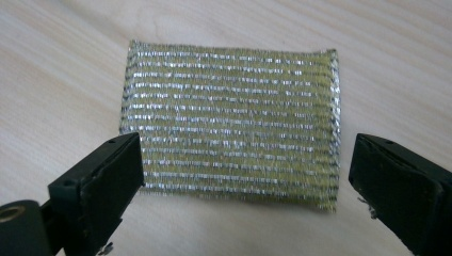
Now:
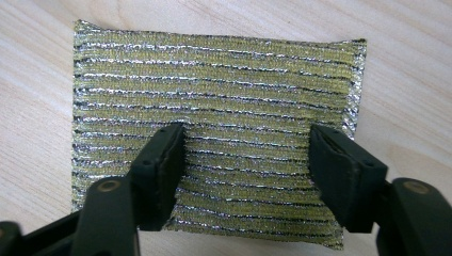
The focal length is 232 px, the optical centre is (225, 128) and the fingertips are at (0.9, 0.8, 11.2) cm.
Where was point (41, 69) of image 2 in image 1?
[93, 74]
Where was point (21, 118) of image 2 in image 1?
[74, 111]
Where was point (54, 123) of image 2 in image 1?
[100, 114]
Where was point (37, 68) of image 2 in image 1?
[90, 73]
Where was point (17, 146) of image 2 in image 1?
[68, 133]
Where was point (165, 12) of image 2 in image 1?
[191, 34]
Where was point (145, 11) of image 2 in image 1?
[176, 33]
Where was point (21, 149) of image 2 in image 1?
[71, 135]
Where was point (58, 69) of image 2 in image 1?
[106, 74]
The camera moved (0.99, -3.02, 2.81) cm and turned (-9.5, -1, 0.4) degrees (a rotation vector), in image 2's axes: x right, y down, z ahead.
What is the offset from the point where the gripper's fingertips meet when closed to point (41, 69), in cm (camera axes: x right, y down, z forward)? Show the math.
In image 1: (93, 74)
Lens distortion: small
Corrected for the turn = (93, 74) rotated by (9.5, 1, -0.4) degrees = (91, 33)
Disparity in x = 91 - 41 = 50 px
Pixels from centre = 91 - 225 = -134 px
Depth = (focal length × move right - pixels from centre × move ahead) / disparity = (232 × 0.99 - (-134) × 2.81) / 50 = (229.68 - (-376.54)) / 50 = 606.22 / 50 = 12.1 cm
Right of the camera = (x - centre x) × depth / focal length = (41 - 225) × 12.1 / 232 = -9.6 cm
Down from the camera = (y - centre y) × depth / focal length = (69 - 128) × 12.1 / 232 = -3.1 cm
From the fingertips = (right, down, depth) - fingertips = (-9.6, -3.1, 12.1) - (0.9, 0.8, 11.2) = (-10.5, -3.9, 0.9) cm
Between the fingers? no
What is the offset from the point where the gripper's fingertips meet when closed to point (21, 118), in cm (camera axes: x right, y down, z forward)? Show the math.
In image 1: (74, 111)
Lens distortion: small
Corrected for the turn = (74, 111) rotated by (9.5, 1, -0.4) degrees = (76, 73)
Disparity in x = 76 - 21 = 55 px
Pixels from centre = 76 - 225 = -149 px
Depth = (focal length × move right - pixels from centre × move ahead) / disparity = (232 × 0.99 - (-149) × 2.81) / 55 = (229.68 - (-418.69)) / 55 = 648.37 / 55 = 11.8 cm
Right of the camera = (x - centre x) × depth / focal length = (21 - 225) × 11.8 / 232 = -10.4 cm
Down from the camera = (y - centre y) × depth / focal length = (118 - 128) × 11.8 / 232 = -0.5 cm
From the fingertips = (right, down, depth) - fingertips = (-10.4, -0.5, 11.8) - (0.9, 0.8, 11.2) = (-11.3, -1.3, 0.6) cm
Between the fingers? no
